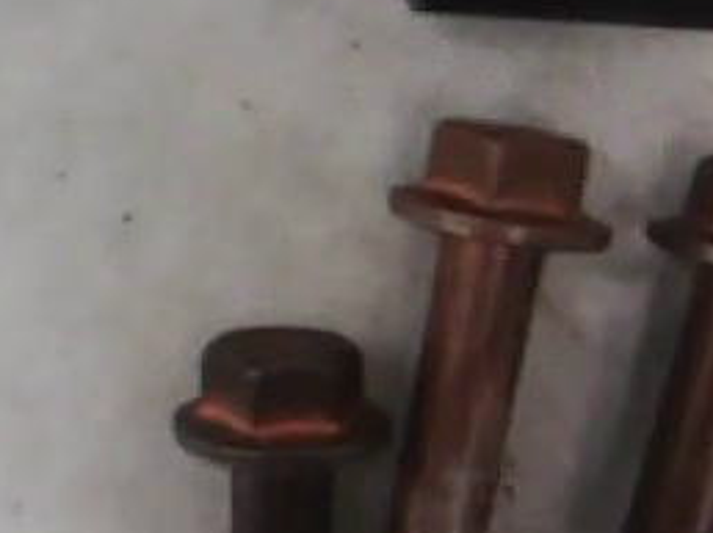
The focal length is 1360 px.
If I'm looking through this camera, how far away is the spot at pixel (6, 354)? Its depth is about 134 mm.
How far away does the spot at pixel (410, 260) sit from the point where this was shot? Approximately 139 mm.
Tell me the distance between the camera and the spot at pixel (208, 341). Its depth is about 137 mm.
